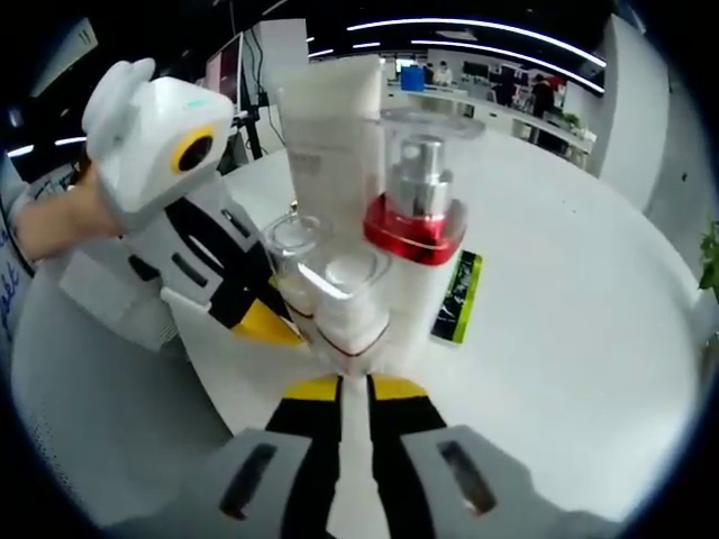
distance from camera to point 512,363?
~15.7 centimetres
what depth is point 198,339 at
~19.0 centimetres
Find how much deeper point 513,110 is than point 201,335 in this image.
~166.5 centimetres
How far would I have to move to get from point 185,286 to point 201,335 in a straight line?
~12.4 centimetres
What's the range from the camera to point 161,213?
~9.7 centimetres
Point 161,213 to point 512,363, how far?
~27.4 centimetres
Tell me how far into the scene point 274,238 sits, measured from the camera.
~9.4 centimetres
Camera-to-point 185,286 range?
~10.3 centimetres
